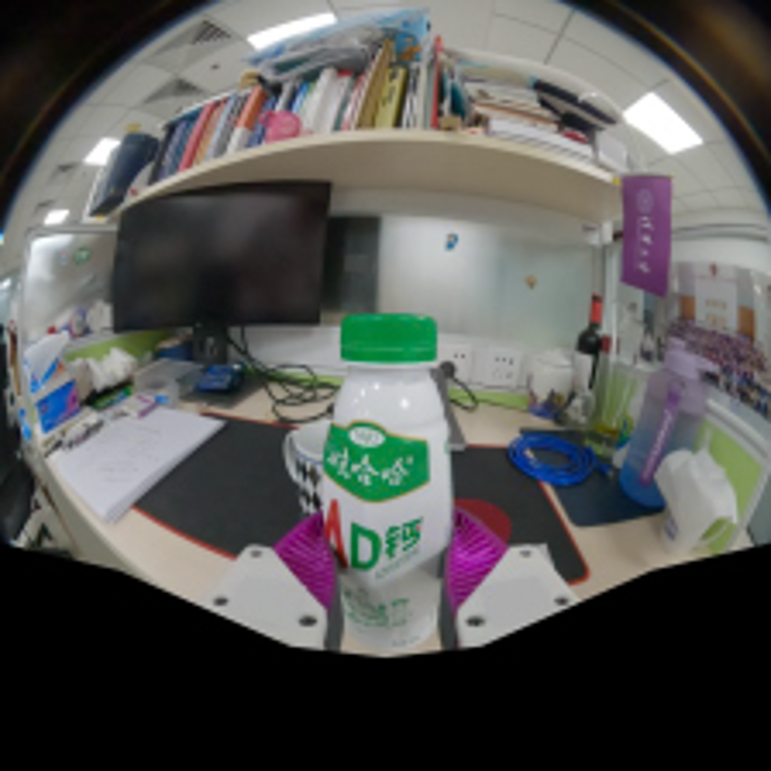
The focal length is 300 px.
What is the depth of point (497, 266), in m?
0.63
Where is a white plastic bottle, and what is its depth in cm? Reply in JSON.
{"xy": [387, 483], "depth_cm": 9.4}
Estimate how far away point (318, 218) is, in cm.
56.1
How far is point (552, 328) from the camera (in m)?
0.65
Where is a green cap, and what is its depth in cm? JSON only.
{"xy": [390, 339], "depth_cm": 9.6}
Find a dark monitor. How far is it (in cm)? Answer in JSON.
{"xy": [225, 259], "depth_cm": 54.3}
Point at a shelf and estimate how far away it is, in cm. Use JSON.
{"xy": [345, 156], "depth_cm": 41.3}
